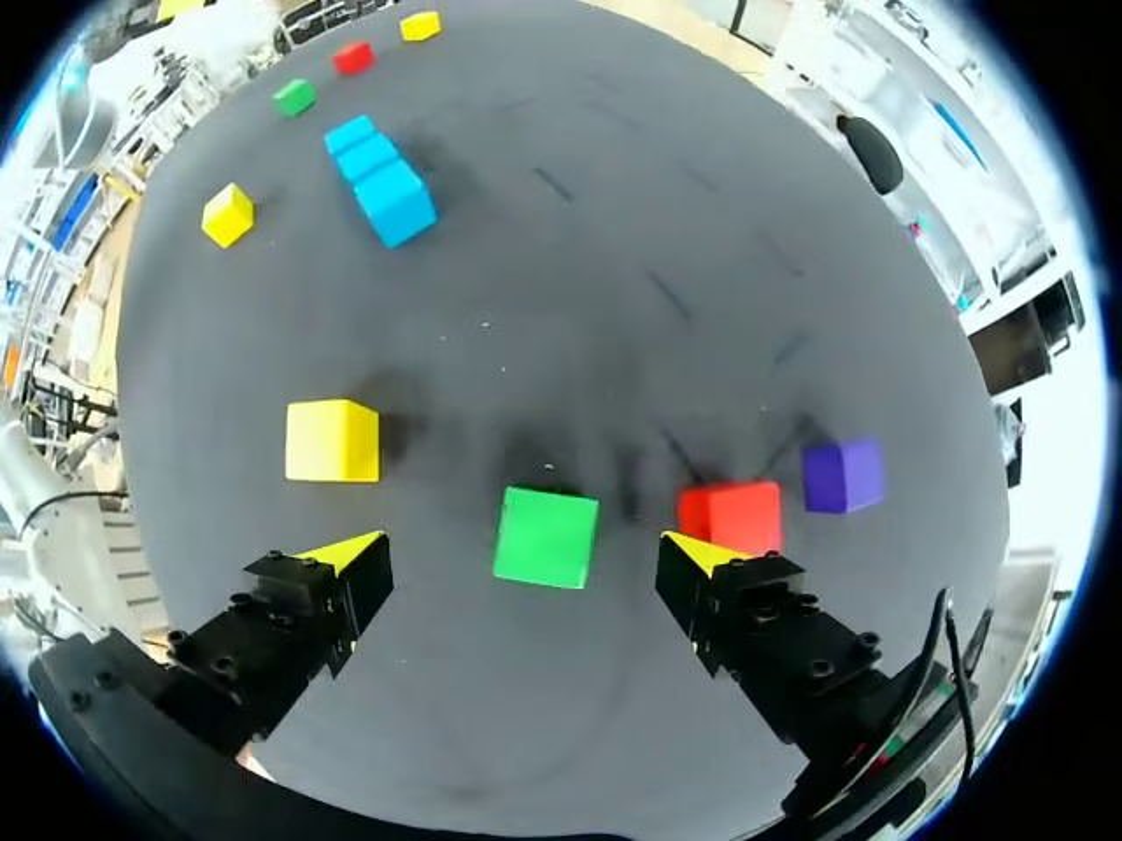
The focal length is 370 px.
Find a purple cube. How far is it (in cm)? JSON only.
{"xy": [844, 473], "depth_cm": 11.3}
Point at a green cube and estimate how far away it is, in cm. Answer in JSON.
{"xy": [547, 530], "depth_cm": 11.3}
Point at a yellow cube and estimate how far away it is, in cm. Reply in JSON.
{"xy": [333, 433], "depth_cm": 12.1}
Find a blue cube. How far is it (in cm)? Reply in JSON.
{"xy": [395, 200], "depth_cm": 14.5}
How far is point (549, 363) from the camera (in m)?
0.156
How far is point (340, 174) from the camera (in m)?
0.189
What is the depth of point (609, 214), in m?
0.172
